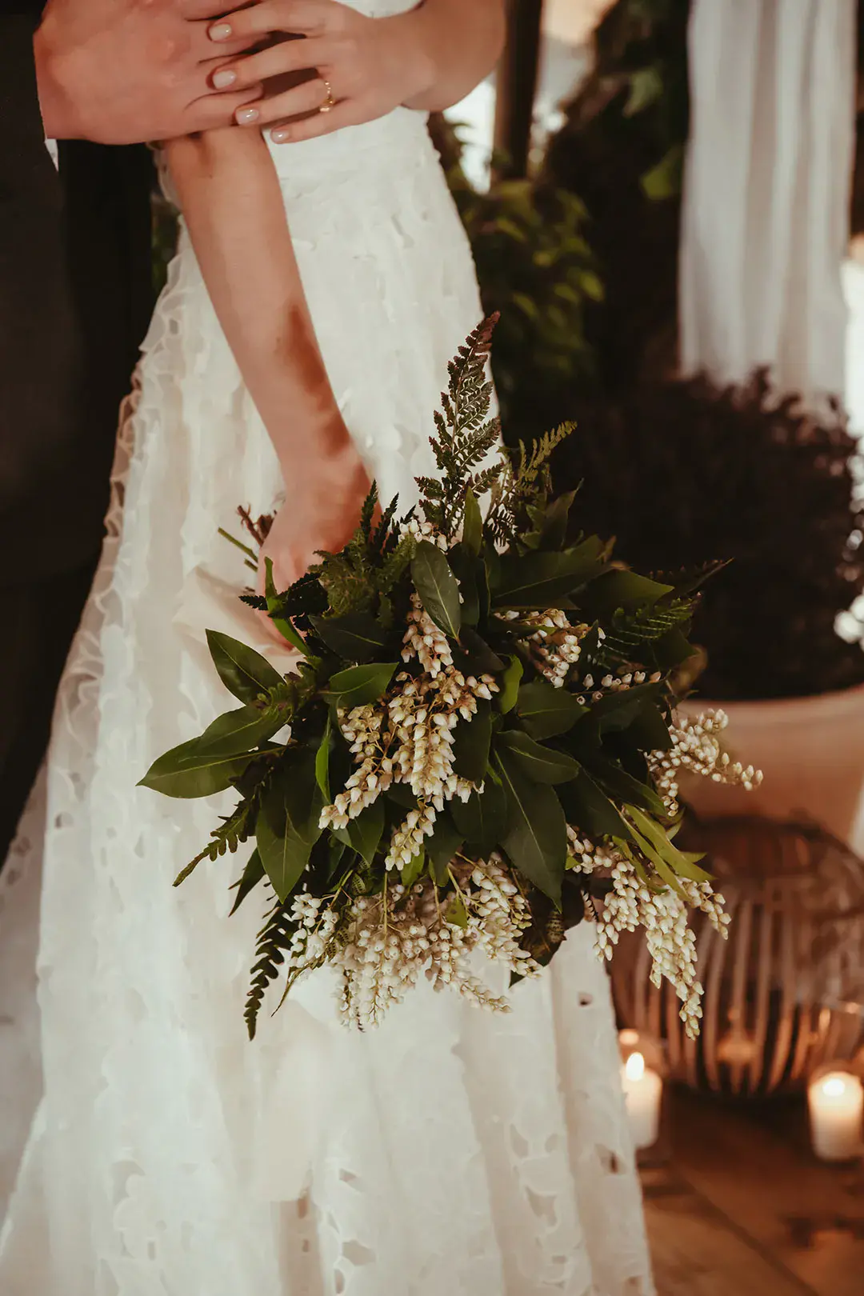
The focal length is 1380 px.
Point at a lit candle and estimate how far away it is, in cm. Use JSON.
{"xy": [642, 1101], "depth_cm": 142.1}
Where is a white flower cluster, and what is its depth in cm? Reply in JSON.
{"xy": [411, 738], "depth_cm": 81.1}
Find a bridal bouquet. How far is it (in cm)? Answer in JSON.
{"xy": [459, 742], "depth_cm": 81.3}
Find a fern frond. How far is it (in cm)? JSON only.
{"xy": [460, 432], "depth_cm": 85.0}
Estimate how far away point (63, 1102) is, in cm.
105.2
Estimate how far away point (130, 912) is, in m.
1.01
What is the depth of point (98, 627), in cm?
108.5
